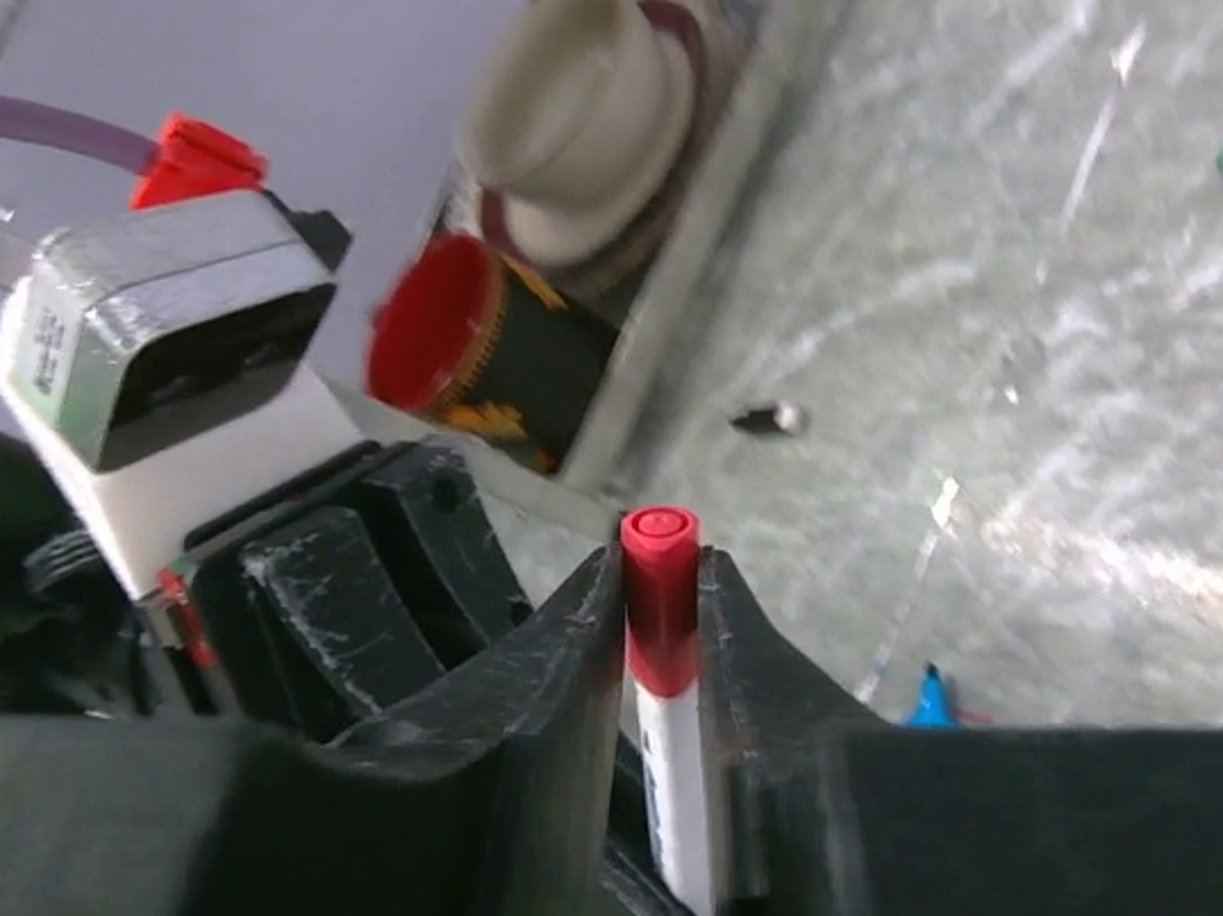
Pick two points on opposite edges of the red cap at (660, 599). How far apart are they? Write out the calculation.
Physical size ≈ 3.2 cm
Edges: (660, 508), (660, 696)
Size in pixels = 696 - 508 = 188 px
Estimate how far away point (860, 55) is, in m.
0.511
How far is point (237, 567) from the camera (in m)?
0.162
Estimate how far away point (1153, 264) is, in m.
0.344
